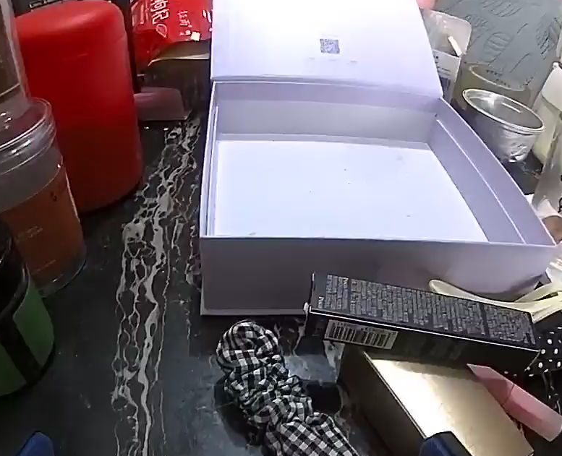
Question: State how much farther from the camera pixel column 560, row 366 is than the checked scrunchie at column 278, row 392.
Answer: 3.0 centimeters.

Question: Give me the range from the camera to the red canister at column 82, row 103.
Answer: 27.0 centimeters.

Question: The open white box at column 350, row 255 and the long black carton at column 422, row 320: which is further from the camera?
Answer: The open white box.

Question: Ranking the gold box at column 437, row 414 and the pink stick-shaped box at column 520, row 399 by distance from the camera, which comes out farther?
Answer: The pink stick-shaped box.

Question: Depth estimate for pixel column 456, row 19, please.
Answer: 50.0 centimeters.

Question: Which is closer: pixel column 336, row 251, pixel column 379, row 360?
Answer: Pixel column 379, row 360.

Question: Pixel column 221, row 76 and pixel column 214, row 246: which of them is farther from the lens?
Answer: Pixel column 221, row 76.

